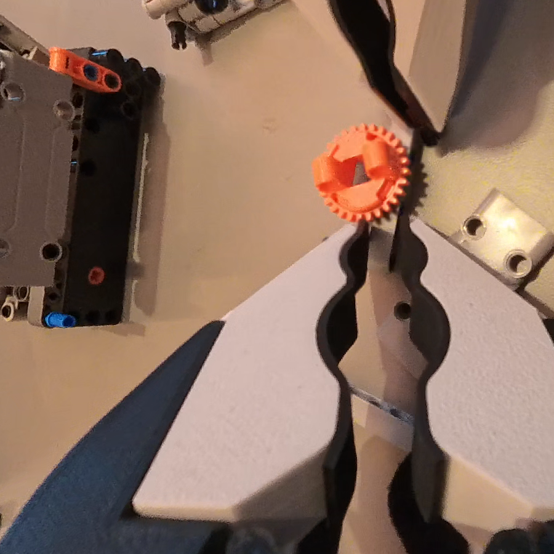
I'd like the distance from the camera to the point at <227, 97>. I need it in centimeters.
19.5 centimetres
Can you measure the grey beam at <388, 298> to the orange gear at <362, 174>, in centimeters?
4.0 centimetres
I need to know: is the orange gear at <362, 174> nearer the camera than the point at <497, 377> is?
No
